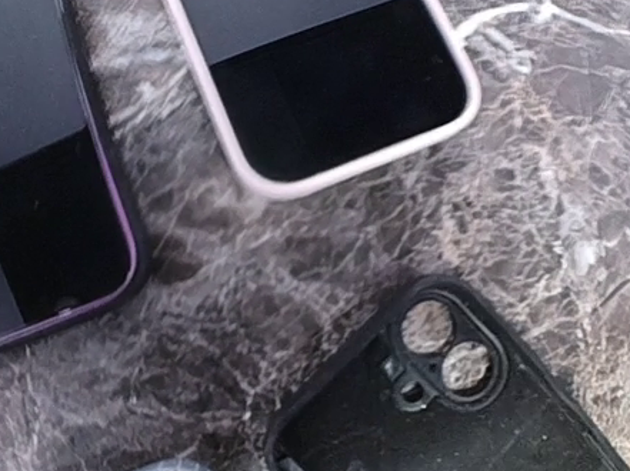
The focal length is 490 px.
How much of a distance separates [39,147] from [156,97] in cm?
3.7

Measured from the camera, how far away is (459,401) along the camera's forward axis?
0.452 ft

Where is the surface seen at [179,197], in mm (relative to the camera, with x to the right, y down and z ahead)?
(-38, -11, 134)

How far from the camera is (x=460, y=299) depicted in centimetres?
14.1

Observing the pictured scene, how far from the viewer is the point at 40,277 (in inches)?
4.58

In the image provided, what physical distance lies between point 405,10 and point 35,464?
178mm

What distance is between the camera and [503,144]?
0.483 ft

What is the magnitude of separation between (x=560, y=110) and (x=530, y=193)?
0.034 meters

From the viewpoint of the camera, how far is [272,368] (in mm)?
133

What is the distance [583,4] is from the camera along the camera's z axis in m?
0.158

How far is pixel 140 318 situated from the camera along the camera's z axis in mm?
130

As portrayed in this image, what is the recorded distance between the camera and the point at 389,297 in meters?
0.139

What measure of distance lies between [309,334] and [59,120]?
0.092 meters

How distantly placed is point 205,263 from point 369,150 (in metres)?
0.055

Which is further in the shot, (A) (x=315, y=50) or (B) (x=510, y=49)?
(B) (x=510, y=49)

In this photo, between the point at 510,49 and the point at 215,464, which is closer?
the point at 215,464

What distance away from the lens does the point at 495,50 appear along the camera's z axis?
0.493 ft

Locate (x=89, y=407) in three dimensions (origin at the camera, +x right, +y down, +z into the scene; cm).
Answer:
(-6.5, 5.0, 12.6)

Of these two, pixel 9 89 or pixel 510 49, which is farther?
pixel 510 49

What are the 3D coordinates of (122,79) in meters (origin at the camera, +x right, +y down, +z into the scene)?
(-0.058, -0.047, 0.135)

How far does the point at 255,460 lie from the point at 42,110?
4.59 inches
